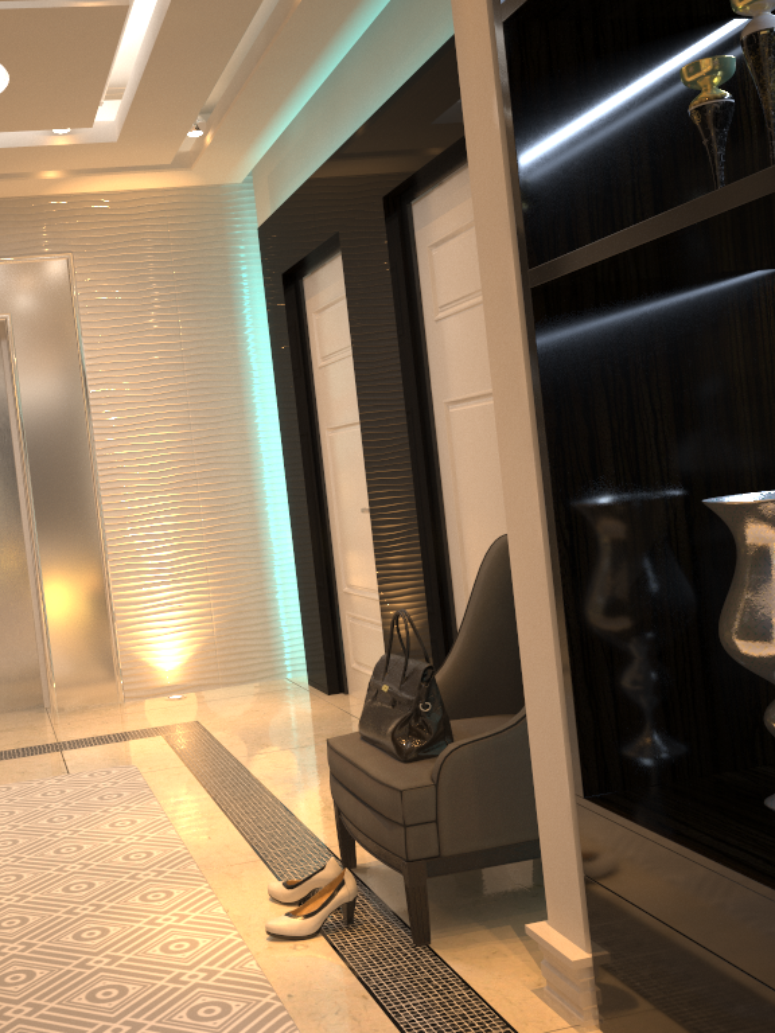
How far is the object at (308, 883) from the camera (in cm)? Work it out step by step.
Edges: (270, 898), (343, 869)
Physical size ≈ 20.0 cm
Apparent size = sqrt((343 - 270)^2 + (898 - 869)^2) = 79 px
Focal length ≈ 1190 px
Depth = focal length * physical size / apparent size = 1190 * 20.0 / 79 = 301.3 cm
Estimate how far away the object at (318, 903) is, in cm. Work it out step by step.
Edges: (270, 935), (354, 876)
Physical size ≈ 24.3 cm
Apparent size = sqrt((354 - 270)^2 + (935 - 876)^2) = 103 px
Depth = focal length * physical size / apparent size = 1190 * 24.3 / 103 = 280.7 cm
